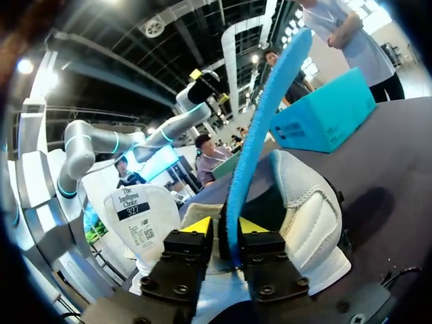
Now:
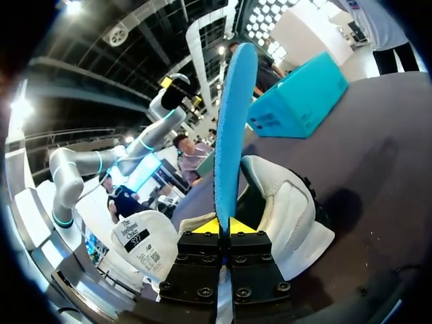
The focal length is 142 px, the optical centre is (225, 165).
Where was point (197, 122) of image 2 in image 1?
[221, 126]
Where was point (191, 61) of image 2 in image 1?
[224, 65]
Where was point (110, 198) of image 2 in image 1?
[121, 182]
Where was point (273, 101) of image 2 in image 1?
[302, 110]
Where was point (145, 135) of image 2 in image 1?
[167, 126]
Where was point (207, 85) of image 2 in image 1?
[237, 91]
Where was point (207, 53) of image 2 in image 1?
[240, 60]
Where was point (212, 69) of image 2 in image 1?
[243, 76]
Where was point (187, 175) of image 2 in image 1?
[203, 175]
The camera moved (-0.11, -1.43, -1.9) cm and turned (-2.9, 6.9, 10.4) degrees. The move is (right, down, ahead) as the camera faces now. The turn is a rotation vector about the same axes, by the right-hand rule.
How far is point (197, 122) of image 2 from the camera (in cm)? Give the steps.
Same point in image 1: (221, 126)
Lens distortion: small
With the camera's turn undone = (221, 126) rotated by (2.9, -6.9, -10.4) degrees = (196, 121)
Shift in x = 196 - 197 = -1 px, too small to triangulate
Estimated depth ~ 667.7 cm
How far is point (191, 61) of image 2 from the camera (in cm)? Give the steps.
Same point in image 1: (224, 65)
Lens distortion: too large to triangulate
Estimated depth ~ 484.5 cm
